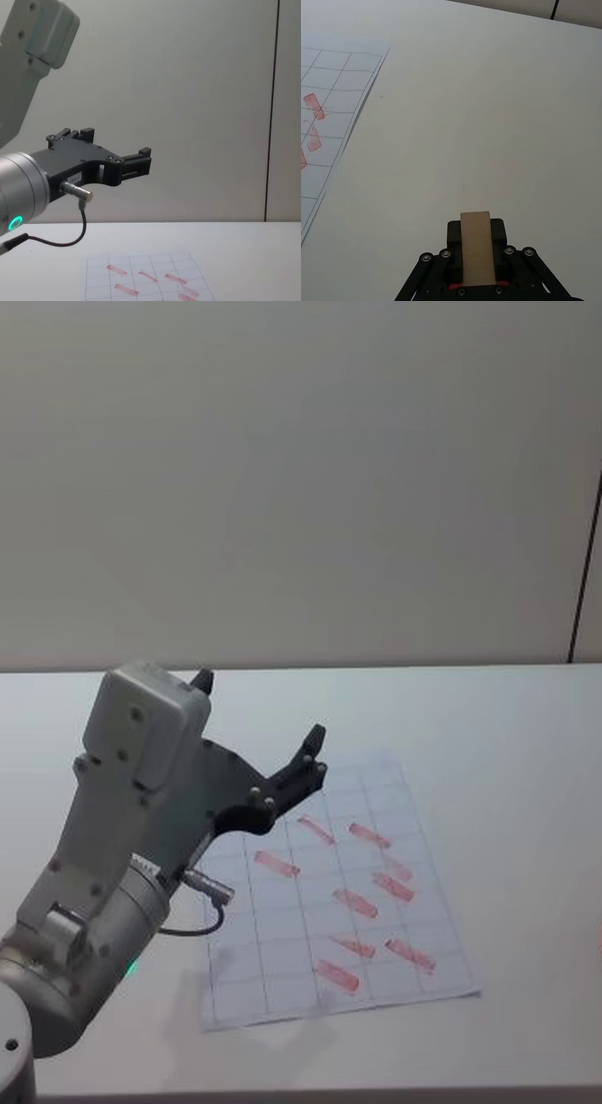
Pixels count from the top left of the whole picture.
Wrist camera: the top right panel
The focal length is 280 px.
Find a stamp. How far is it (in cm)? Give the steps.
Pixel: (476, 258)
Endpoints: (462, 249), (492, 248)
Apparent size = √((492 - 462)² + (249 - 248)²) = 30 px
Actual size ≈ 1.7 cm
Distance from the camera = focal length · actual size / apparent size = 280 · 1.7 / 30 = 15.9 cm
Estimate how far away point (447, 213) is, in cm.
24.1
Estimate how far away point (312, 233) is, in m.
0.224
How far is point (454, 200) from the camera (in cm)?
24.8
